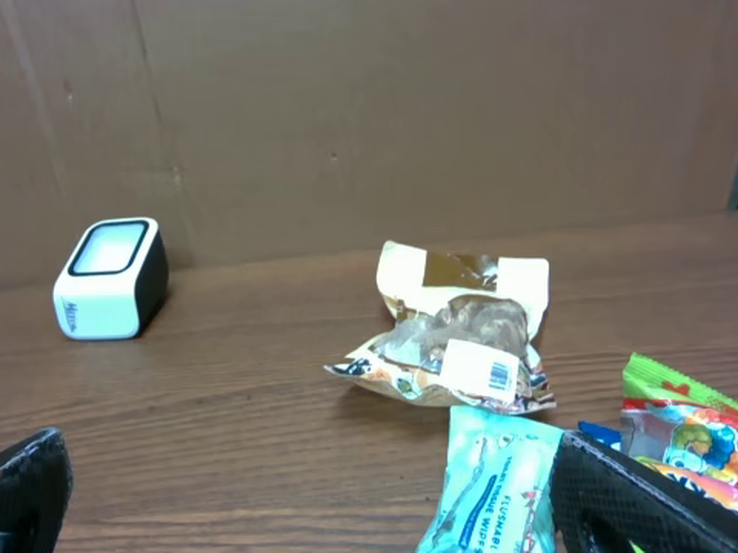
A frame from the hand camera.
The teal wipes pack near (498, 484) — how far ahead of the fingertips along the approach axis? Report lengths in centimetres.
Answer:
Looks like 11.6cm.
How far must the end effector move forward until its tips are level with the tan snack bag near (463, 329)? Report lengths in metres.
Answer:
The tan snack bag near (463, 329): 0.267m.
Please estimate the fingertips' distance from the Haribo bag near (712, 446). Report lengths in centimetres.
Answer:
The gap is 26.5cm.
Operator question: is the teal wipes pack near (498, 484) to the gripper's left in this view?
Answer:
no
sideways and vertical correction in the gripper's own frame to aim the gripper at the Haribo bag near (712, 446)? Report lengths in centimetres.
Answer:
Move the gripper 20.6cm right and 11.4cm down.
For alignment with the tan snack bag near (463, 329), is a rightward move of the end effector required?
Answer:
yes
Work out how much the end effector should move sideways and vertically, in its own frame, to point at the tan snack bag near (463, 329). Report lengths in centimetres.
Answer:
It's 12.1cm right and 13.1cm down.
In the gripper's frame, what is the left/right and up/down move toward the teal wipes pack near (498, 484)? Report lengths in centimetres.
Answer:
Shift 9.8cm right and 13.3cm down.
